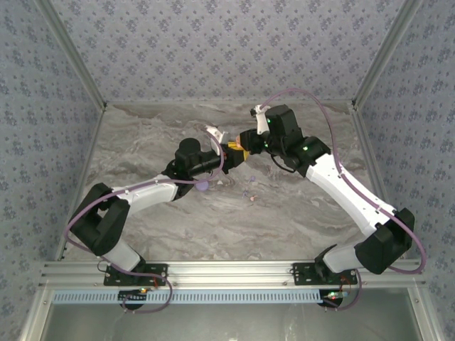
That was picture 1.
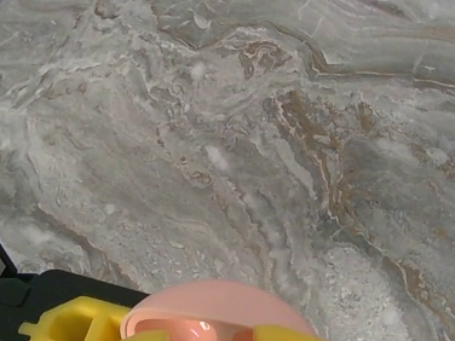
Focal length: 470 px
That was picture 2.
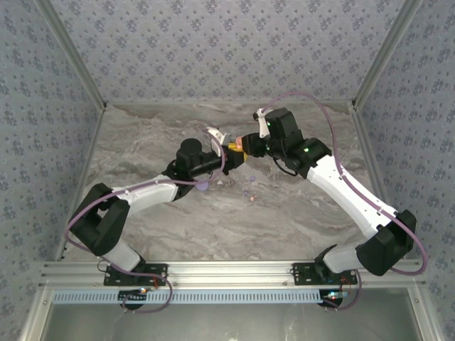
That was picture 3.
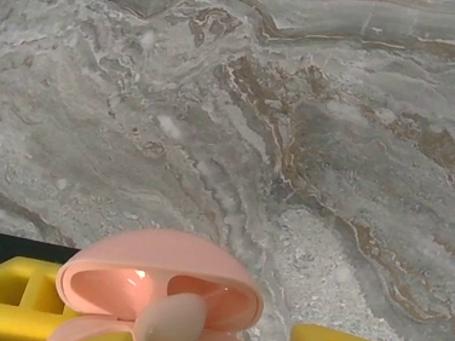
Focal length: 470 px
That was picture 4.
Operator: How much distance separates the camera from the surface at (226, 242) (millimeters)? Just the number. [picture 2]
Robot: 402
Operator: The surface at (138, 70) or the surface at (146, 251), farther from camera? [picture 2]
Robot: surface at (138, 70)
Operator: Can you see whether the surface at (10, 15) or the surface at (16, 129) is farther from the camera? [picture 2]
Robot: surface at (10, 15)
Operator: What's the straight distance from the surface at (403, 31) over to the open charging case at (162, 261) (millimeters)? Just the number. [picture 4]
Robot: 382
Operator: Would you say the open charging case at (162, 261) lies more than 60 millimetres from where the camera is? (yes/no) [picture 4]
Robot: yes
